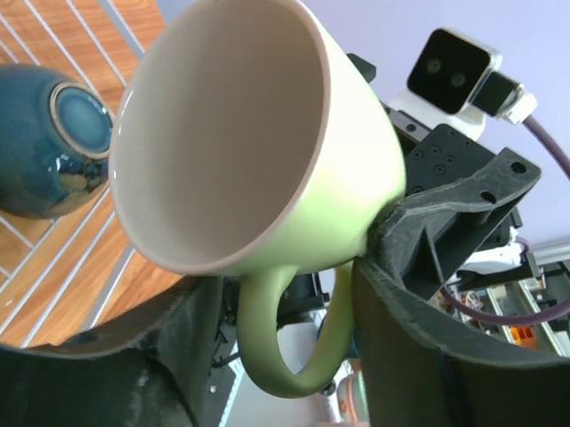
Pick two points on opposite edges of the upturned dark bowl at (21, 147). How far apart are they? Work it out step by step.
Physical size ≈ 11.2 cm
Opposite edges: (24, 64), (24, 217)
Apparent size = 217 - 64 = 153 px
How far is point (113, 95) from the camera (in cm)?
46.6
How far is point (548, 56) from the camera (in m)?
0.632
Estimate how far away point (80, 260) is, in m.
0.360
